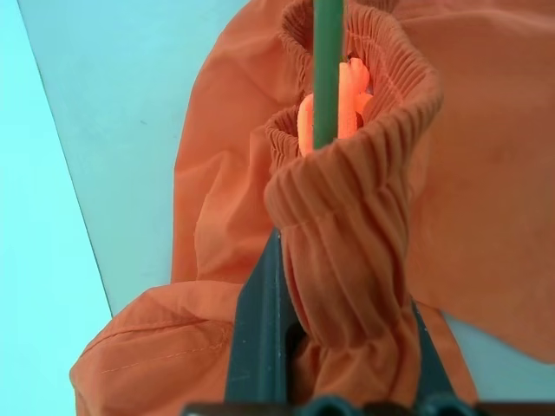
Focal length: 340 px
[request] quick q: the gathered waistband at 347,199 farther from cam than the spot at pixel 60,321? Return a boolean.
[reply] false
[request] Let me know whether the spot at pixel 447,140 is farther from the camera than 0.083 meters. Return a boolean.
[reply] true
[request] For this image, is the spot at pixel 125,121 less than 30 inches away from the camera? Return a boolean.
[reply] true
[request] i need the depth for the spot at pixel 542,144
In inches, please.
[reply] 6.4 inches
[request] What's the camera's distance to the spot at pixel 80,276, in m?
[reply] 0.251 meters
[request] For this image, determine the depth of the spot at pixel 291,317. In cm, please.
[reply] 6.5 centimeters
